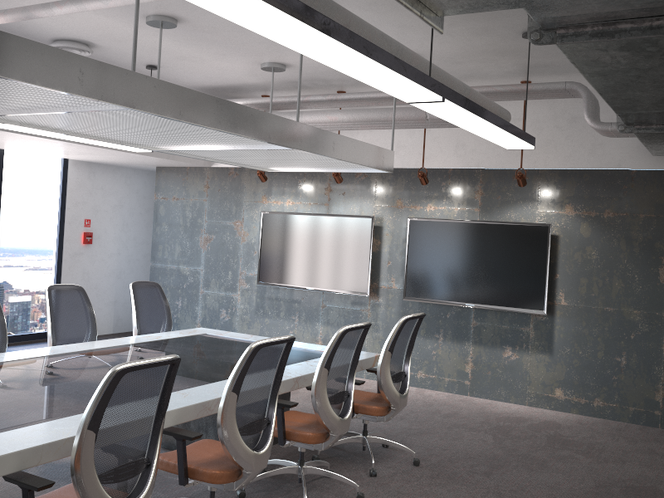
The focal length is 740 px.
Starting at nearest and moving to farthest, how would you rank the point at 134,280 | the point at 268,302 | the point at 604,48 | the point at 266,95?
the point at 604,48 < the point at 266,95 < the point at 268,302 < the point at 134,280

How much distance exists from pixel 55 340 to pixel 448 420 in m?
3.68

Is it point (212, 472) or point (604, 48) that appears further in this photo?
point (212, 472)

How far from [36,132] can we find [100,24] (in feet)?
3.66

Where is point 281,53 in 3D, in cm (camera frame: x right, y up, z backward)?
(-46, 181, -673)

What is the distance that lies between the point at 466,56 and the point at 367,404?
3171 millimetres

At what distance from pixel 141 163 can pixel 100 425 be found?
7.61 meters

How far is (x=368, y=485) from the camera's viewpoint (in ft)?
16.8

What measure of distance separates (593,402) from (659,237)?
5.88ft

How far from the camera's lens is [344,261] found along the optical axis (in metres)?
8.92

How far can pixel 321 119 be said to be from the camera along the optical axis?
719cm

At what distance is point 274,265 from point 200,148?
3959 mm

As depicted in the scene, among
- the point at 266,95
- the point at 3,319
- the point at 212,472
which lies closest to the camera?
the point at 212,472

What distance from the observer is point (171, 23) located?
5.76 meters

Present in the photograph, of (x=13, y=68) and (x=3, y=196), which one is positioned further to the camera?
(x=3, y=196)

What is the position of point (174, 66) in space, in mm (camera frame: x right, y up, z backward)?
(-1632, 1890, -7538)

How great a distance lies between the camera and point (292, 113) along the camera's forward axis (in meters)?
7.35

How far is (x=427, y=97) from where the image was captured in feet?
12.6

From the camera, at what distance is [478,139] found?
27.1 feet

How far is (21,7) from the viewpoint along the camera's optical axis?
513 cm

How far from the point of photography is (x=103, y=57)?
7.29 metres

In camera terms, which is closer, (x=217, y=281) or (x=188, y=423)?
(x=188, y=423)

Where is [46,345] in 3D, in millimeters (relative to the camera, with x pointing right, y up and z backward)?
(-3825, -1293, -9777)
